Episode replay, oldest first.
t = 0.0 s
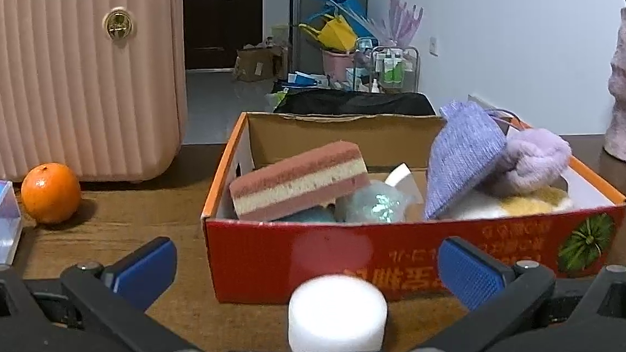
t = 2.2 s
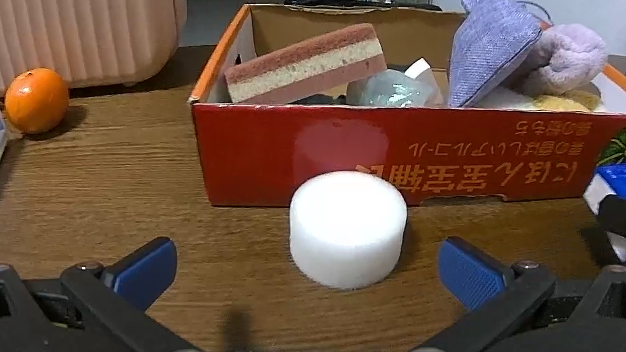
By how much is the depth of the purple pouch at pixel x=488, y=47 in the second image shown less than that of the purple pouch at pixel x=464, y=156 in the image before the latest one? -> 43 mm
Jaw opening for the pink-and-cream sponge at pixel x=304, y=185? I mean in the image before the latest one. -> roughly 38 mm
